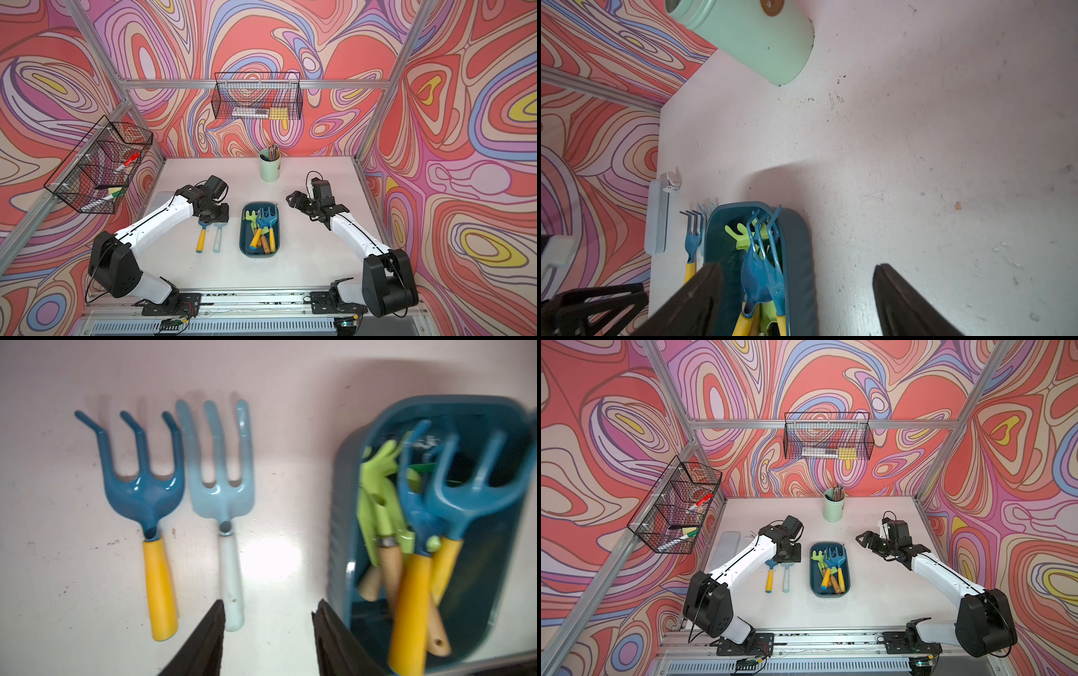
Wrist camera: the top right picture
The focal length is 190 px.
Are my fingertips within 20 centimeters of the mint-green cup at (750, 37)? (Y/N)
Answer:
N
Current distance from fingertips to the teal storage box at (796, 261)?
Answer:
Something like 0.118 meters.
